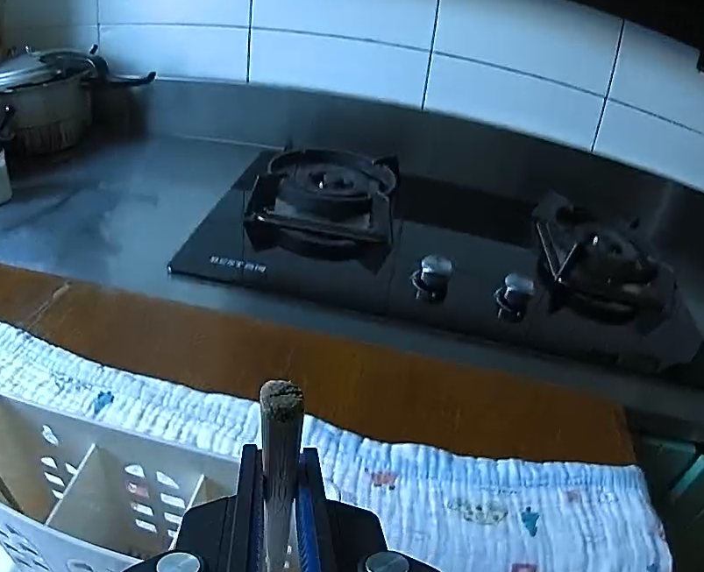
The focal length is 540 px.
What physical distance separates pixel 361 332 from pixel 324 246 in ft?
0.563

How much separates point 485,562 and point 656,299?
0.530m

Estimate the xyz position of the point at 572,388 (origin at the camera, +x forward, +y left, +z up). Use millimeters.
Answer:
(560, -248, -108)

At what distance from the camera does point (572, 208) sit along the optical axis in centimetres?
80.6

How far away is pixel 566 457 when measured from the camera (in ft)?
1.486

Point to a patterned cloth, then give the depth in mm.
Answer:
(494, 521), 384 mm

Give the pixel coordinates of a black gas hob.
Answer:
[450, 258]

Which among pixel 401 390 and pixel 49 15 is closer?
pixel 401 390

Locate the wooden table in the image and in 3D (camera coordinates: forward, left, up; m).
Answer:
[362,363], at (0.525, -0.011, -0.076)

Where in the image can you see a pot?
[38,101]

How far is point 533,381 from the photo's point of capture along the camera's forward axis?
0.540 metres

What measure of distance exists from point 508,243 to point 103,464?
0.684 metres

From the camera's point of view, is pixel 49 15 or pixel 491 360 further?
pixel 49 15

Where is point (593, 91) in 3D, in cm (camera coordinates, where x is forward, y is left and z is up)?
(86.0, -44.1, 35.1)

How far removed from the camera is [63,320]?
507 millimetres

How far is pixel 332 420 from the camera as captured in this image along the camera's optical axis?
45.6cm

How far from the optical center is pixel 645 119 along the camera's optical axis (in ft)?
2.831

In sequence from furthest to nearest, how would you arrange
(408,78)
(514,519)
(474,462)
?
(408,78)
(474,462)
(514,519)

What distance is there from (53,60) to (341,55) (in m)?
0.514

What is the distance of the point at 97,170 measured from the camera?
2.776 feet

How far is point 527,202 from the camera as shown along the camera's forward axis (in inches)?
37.53
